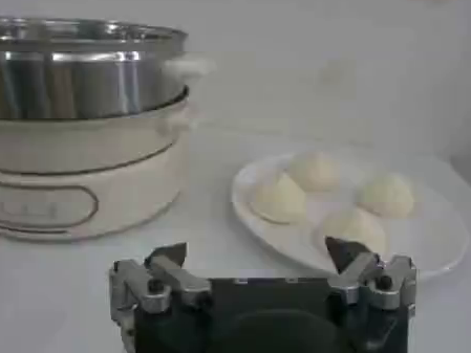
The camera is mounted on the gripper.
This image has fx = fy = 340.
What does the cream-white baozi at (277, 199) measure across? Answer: Approx. 3.1 inches
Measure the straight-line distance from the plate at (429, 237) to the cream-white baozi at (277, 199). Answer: Approx. 7.8 inches
